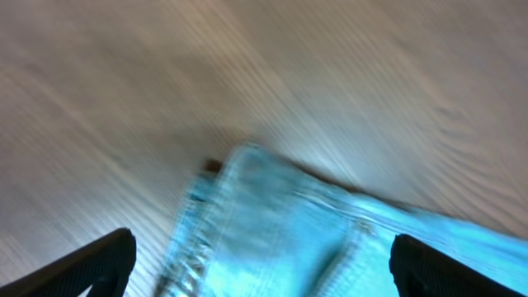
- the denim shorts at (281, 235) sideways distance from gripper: Right: 0.017 meters
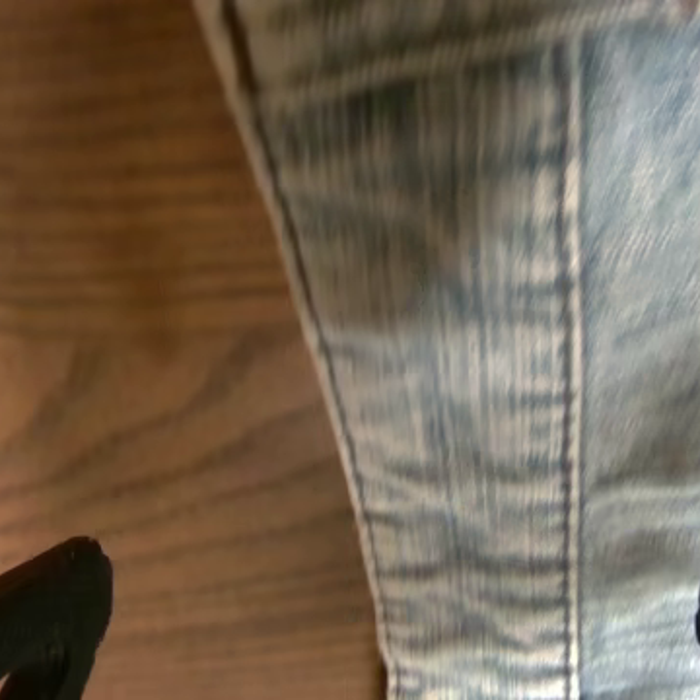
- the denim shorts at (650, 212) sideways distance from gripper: Right: 0.039 meters
